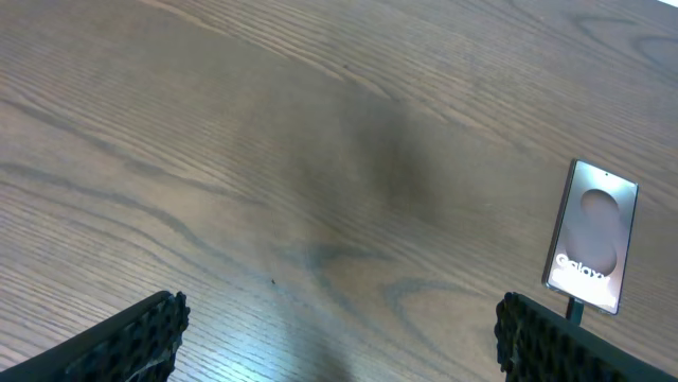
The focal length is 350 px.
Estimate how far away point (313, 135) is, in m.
0.40
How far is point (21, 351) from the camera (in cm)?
30.4
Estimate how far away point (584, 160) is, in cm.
41.9
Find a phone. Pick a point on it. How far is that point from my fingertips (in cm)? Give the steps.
Where the fingertips would meet: pixel (338, 313), depth ≈ 9.5 cm
Phone: pixel (585, 268), depth ≈ 37.2 cm
Ahead = object depth − fingertip depth = 37.2 − 9.5 = 27.7 cm
Right of the fingertips ≈ 26.6 cm
Down from the fingertips ≈ 5.1 cm
Total distance = √(ahead² + right² + down²) = √(27.7² + 26.6² + 5.1²) = 38.7 cm
